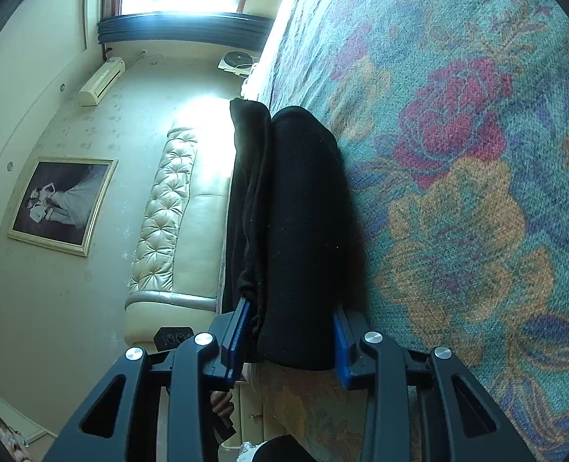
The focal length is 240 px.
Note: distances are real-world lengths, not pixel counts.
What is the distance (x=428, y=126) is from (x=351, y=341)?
96 millimetres

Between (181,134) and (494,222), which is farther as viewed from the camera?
(181,134)

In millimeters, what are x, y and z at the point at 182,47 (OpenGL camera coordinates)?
(-1322, 2351, -2135)

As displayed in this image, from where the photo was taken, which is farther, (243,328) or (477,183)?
(243,328)

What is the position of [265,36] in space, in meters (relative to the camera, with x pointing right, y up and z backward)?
(-0.244, 2.311, -2.109)

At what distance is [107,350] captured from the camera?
44.91 inches

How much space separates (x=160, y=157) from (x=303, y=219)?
2039 mm

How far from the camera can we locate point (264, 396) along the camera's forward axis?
0.870ft

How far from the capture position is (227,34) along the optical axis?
2.031 metres

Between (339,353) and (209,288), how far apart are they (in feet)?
3.966

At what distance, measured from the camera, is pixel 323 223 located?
120 mm

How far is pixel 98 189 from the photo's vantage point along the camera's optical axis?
149.3 cm

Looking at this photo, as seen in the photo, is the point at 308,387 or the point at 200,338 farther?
the point at 308,387

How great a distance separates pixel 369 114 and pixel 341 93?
0.050 m

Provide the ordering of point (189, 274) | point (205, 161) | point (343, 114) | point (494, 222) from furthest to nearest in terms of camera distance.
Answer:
1. point (205, 161)
2. point (189, 274)
3. point (343, 114)
4. point (494, 222)

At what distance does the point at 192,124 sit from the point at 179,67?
144.0 cm

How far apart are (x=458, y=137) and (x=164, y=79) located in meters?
3.039

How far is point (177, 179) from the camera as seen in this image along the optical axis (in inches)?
57.44

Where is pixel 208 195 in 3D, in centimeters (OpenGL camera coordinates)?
(-47.2, 22.4, -141.0)

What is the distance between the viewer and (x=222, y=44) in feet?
7.096

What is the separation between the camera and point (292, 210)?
0.122 meters

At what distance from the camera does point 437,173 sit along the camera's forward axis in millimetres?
78

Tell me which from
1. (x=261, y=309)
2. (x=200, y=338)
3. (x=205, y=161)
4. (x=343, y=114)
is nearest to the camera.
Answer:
(x=200, y=338)
